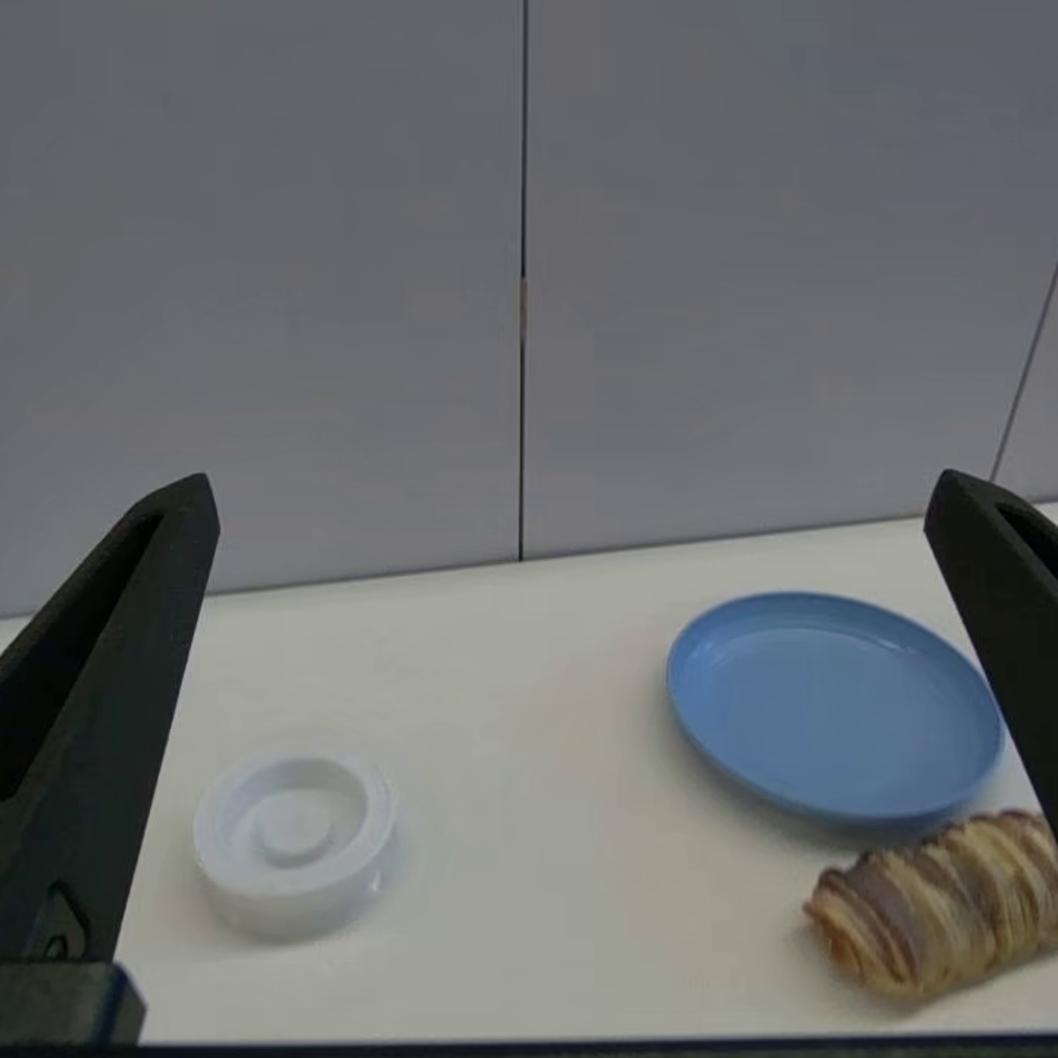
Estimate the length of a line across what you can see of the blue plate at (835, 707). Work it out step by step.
True size ≈ 19.6 cm
Edges: (670, 654), (995, 762)
Apparent size = √((995 − 670)² + (762 − 654)²) = 342 px
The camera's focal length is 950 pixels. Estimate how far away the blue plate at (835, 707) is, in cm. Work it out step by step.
Distance = focal length × true size ÷ apparent size = 950 × 19.6 ÷ 342 = 54.4 cm
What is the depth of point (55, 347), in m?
0.580
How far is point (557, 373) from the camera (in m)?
0.659
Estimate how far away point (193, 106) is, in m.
0.524
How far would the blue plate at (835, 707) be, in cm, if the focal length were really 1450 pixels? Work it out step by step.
Distance = focal length × true size ÷ apparent size = 1450 × 19.6 ÷ 342 = 83.1 cm
